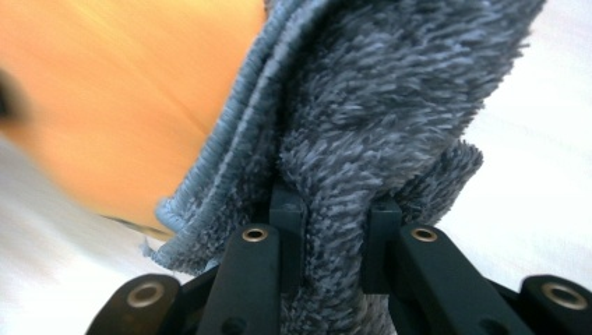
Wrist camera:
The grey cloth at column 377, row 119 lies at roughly 7.0 centimeters from the camera.
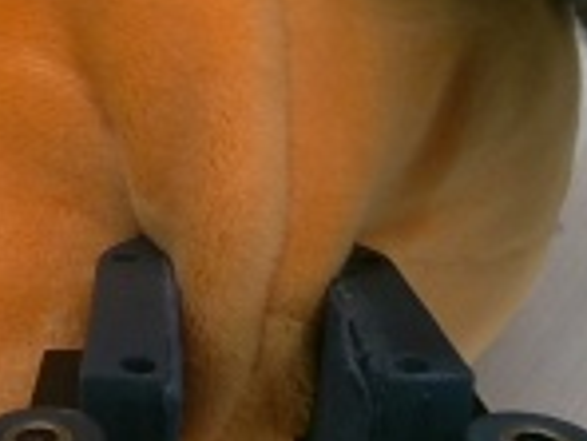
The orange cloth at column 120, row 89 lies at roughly 8.7 centimeters from the camera.
